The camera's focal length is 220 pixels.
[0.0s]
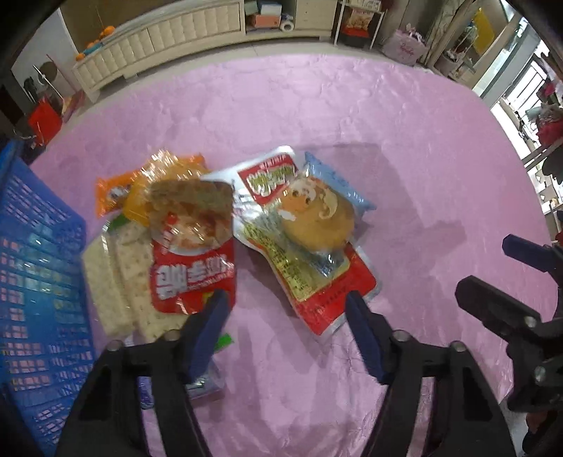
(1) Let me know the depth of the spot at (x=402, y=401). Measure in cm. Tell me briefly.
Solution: Looks like 4.1 centimetres.
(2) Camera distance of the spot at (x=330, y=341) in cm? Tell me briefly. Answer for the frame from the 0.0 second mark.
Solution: 11.7 centimetres.
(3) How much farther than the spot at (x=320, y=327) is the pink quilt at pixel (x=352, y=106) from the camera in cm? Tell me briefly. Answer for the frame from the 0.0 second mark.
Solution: I'd say 5.8 centimetres.
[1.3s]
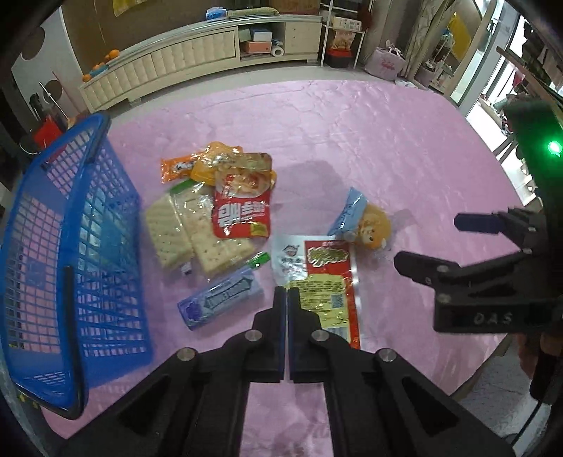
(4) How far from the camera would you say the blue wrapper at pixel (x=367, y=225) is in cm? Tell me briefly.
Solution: 18.8 centimetres or so.
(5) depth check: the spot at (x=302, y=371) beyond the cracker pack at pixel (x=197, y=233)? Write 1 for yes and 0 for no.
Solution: 0
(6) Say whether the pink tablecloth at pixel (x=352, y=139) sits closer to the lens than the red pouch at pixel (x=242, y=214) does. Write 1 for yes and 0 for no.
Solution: 0
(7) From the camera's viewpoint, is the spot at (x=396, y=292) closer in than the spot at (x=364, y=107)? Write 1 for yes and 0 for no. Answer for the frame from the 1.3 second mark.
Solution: 1
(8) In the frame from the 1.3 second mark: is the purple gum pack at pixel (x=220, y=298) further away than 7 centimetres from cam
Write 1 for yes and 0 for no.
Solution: 1
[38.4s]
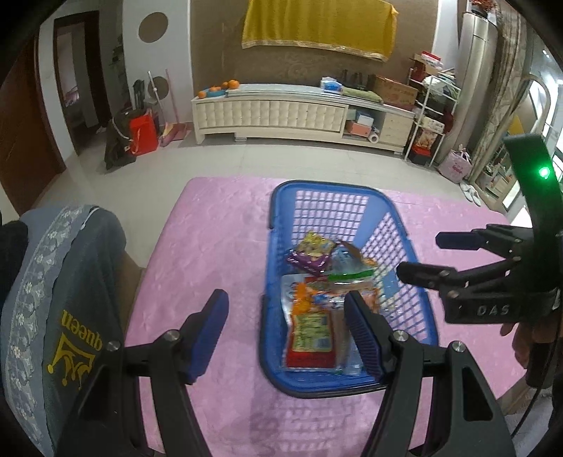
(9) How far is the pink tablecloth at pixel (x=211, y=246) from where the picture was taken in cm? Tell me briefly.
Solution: 37.8 centimetres from the camera.
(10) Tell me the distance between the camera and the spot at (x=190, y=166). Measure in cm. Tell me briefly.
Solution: The spot at (x=190, y=166) sits about 125.7 centimetres away.
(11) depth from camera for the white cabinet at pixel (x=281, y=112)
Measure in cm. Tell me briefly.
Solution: That's 130.4 centimetres.
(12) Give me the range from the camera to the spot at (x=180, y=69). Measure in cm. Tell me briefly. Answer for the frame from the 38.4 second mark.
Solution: The depth is 118.9 centimetres.
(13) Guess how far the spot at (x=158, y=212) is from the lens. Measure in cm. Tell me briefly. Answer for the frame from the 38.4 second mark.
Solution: I'd say 100.2 centimetres.
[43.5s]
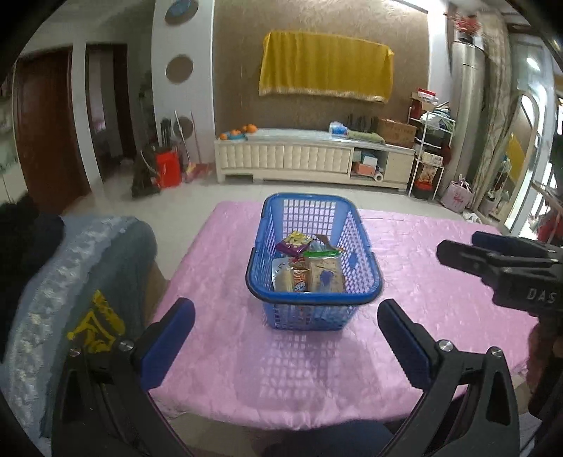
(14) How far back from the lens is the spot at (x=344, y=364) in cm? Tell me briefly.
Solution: The camera is 30.5 centimetres from the spot at (x=344, y=364).
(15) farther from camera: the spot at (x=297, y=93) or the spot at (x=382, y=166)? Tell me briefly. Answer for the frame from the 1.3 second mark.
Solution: The spot at (x=297, y=93).
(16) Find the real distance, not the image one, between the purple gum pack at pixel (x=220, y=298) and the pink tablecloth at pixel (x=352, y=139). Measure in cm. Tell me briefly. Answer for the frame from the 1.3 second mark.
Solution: Just about 24.1 centimetres.
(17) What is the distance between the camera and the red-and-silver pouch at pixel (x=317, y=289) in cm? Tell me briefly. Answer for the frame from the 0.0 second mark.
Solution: Around 12.7 centimetres.
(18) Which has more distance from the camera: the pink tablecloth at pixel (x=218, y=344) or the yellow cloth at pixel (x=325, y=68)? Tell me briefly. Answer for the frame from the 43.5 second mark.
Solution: Probably the yellow cloth.
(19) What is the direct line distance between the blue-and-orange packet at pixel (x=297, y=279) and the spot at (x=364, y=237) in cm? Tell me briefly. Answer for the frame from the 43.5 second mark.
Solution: roughly 13.3 centimetres
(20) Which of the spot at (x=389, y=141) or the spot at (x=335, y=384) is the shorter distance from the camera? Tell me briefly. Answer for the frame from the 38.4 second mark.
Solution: The spot at (x=335, y=384).
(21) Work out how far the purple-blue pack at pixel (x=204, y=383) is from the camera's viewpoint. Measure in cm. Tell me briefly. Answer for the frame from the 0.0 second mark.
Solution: 9.2 centimetres, roughly.
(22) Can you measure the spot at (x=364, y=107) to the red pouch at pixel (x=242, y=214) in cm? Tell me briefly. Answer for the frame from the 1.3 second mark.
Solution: The distance is about 27.4 centimetres.
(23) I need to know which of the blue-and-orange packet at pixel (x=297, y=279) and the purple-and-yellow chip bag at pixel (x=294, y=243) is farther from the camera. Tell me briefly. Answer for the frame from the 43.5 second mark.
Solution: My answer is the purple-and-yellow chip bag.
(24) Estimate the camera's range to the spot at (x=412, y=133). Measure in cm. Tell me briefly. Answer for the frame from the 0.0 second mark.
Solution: Close to 17.3 centimetres.
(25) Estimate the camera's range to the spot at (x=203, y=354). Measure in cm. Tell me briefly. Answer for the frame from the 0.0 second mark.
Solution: Its depth is about 7.0 centimetres.
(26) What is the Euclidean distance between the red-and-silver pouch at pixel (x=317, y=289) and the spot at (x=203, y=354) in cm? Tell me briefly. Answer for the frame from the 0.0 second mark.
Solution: My estimate is 7.7 centimetres.
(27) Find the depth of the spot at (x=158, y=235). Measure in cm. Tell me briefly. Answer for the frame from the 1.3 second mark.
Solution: The depth is 17.9 centimetres.
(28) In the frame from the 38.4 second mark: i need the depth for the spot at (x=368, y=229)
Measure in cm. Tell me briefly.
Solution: Maybe 32.3 centimetres.
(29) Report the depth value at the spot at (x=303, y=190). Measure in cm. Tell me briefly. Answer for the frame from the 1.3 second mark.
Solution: About 21.7 centimetres.
